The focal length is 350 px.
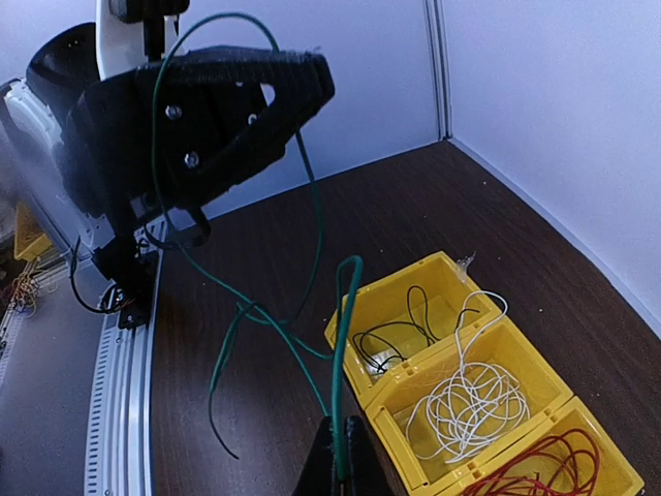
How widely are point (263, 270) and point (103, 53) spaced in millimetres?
488

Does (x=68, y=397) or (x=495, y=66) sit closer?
(x=68, y=397)

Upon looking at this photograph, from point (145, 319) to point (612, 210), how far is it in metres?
0.786

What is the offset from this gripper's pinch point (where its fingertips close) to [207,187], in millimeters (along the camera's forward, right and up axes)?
(38, -52, 77)

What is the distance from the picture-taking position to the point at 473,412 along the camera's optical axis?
0.340 meters

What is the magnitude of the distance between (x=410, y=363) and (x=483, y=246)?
0.918 feet

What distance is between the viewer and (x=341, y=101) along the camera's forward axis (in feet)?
2.389

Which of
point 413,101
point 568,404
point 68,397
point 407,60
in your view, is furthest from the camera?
point 413,101

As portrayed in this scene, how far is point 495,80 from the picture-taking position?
57.5cm

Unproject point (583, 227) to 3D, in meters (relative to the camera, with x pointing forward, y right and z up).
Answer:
(0.486, 0.414, 0.030)

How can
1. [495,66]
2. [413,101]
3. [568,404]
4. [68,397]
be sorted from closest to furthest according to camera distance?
[568,404], [68,397], [495,66], [413,101]

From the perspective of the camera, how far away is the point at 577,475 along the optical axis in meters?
0.249

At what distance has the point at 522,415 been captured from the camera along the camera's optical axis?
319mm

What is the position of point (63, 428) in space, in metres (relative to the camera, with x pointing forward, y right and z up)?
(0.404, -0.452, -0.304)

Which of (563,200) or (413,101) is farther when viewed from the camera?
(413,101)

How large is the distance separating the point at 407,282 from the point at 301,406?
7.99 inches

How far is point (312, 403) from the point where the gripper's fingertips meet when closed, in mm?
338

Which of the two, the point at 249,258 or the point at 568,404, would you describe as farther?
the point at 249,258

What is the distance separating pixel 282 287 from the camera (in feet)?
1.814

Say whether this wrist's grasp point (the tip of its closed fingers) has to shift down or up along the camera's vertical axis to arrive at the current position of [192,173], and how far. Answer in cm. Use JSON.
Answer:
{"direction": "up", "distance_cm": 8.3}

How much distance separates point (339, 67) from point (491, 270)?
50.6 centimetres

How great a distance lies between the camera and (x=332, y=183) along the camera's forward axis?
74.7 centimetres

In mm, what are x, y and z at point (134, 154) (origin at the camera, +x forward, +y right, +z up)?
(127, -84, 38)

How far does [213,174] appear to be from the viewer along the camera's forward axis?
126 millimetres

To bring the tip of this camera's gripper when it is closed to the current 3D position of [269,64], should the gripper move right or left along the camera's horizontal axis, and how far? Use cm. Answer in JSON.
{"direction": "left", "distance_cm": 2.2}

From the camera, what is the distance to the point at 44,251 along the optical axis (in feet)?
2.662

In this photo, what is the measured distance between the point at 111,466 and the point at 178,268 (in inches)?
15.54
